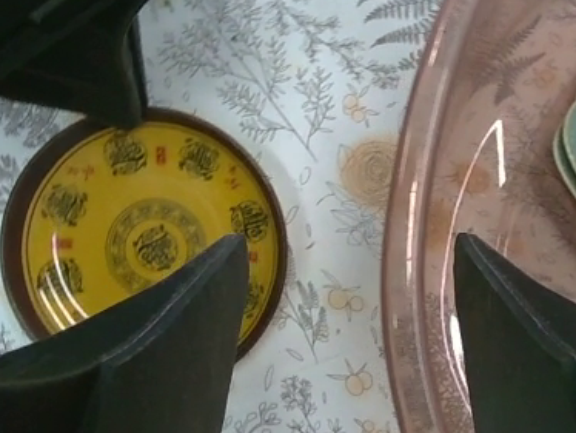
[request] Camera distance of pixel (561, 96)?
[reply] approximately 14.0 inches
[request] From the camera's point of view, is pixel (455, 396) or pixel (573, 356) farther away?
[reply] pixel (455, 396)
[request] Depth to pixel (565, 74), please.
[reply] approximately 14.1 inches
[request] For this image, determine the depth of pixel (362, 234).
[reply] approximately 13.8 inches
[request] What depth does the camera see pixel (527, 19) at?
[reply] approximately 14.5 inches
[request] what depth is pixel (253, 116) at
[reply] approximately 14.6 inches
[request] Measure the straight-line distance from pixel (565, 74) to pixel (573, 356).
[reply] approximately 13.2 inches
